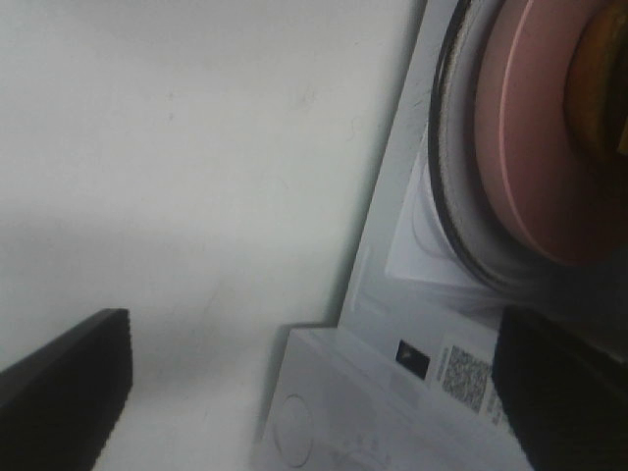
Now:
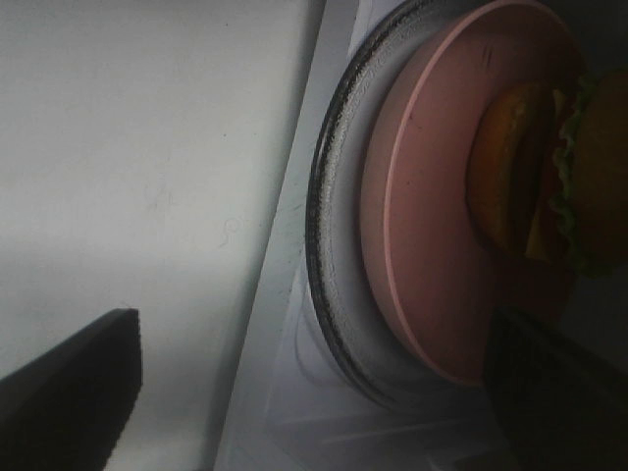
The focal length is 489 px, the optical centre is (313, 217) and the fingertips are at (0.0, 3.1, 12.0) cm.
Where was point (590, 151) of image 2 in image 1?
out of view
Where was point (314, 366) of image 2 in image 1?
[426, 239]
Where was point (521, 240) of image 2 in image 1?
[615, 136]
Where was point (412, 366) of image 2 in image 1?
[509, 257]
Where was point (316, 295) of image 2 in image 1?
[433, 172]
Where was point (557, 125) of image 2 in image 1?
out of view
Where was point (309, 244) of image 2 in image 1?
[432, 125]
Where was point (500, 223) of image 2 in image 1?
[597, 123]
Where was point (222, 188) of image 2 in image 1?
[351, 91]
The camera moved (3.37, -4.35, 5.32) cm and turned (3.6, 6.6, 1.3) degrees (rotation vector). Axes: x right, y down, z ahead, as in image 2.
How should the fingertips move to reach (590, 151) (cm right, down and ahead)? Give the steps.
In image 1: out of view, so can't triangulate
Estimated depth: about 23.8 cm
Right of the camera: about 13.3 cm
Down from the camera: about -3.1 cm
Offset = (right, down, depth) - fingertips = (13.3, -3.1, 23.8) - (0.0, 3.1, 12.0) = (13.3, -6.2, 11.8) cm
Between the fingers? no
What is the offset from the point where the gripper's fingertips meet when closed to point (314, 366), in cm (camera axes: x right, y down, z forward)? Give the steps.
In image 1: (426, 239)
Lens distortion: small
Without the rotation = (426, 239) rotated by (-3.6, -6.6, -1.3) degrees = (369, 267)
Parallax in y = 267 - 366 = -99 px
Pixels from centre = 267 - 217 = 50 px
Depth = (focal length * move down - pixels from centre * move ahead) / parallax = (489 * (-4.35) - 50 * 5.32) / (-99) = (-2127.15 - 266) / (-99) = -2393.15 / (-99) = 24.2 cm
Right of the camera = (x - centre x) * depth / focal length = (314 - 313) * 24.2 / 489 = 0.0 cm
Down from the camera = (y - centre y) * depth / focal length = (366 - 217) * 24.2 / 489 = 7.4 cm
Offset = (right, down, depth) - fingertips = (0.0, 7.4, 24.2) - (0.0, 3.1, 12.0) = (0.0, 4.3, 12.2) cm
Between the fingers? no
